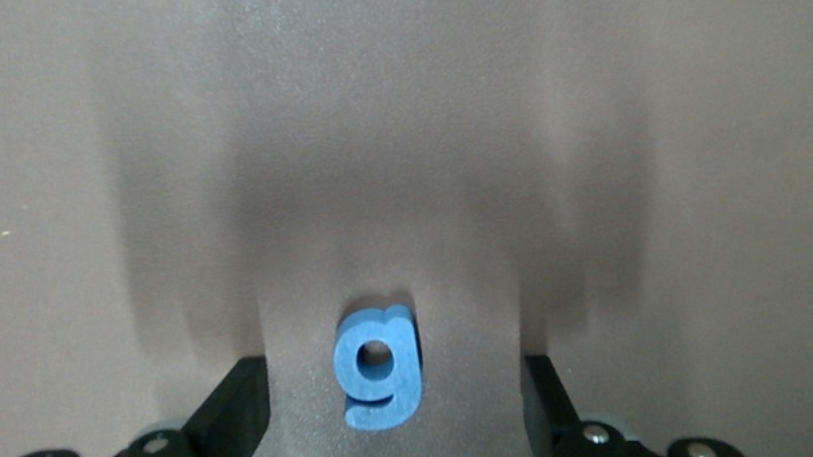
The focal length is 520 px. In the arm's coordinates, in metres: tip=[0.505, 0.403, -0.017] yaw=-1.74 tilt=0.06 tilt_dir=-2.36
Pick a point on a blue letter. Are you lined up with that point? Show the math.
Blue letter: pixel (383, 392)
Spot straight below the gripper: (396, 369)
Gap right in the image ~ -0.004 m
Gap up in the image ~ 0.003 m
Image right, in the arm's axes = (cos(yaw), sin(yaw)) = (cos(-1.74), sin(-1.74)) = (-0.168, -0.986)
Image up, in the arm's axes = (-sin(yaw), cos(yaw)) = (0.986, -0.168)
Move = gap right * image right + gap up * image up = -0.004 * (-0.168, -0.986) + 0.003 * (0.986, -0.168) = (0.004, 0.003) m
New position = tip + move = (0.505, 0.403) + (0.004, 0.003) = (0.509, 0.406) m
Distance to move = sqrt(0.004**2 + 0.003**2) = 0.005 m
Lined up (within 0.02 m)? 0.005 < 0.02, so yes
